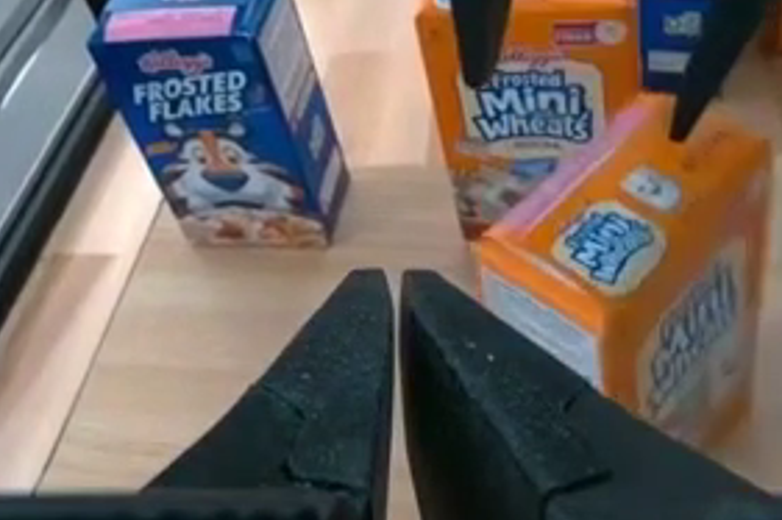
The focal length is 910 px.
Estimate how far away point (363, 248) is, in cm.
39.5
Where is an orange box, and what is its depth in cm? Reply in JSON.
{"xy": [516, 123], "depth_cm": 32.3}
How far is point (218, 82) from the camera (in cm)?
34.3
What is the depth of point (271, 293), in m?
0.390
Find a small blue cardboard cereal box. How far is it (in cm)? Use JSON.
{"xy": [201, 48], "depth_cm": 33.4}
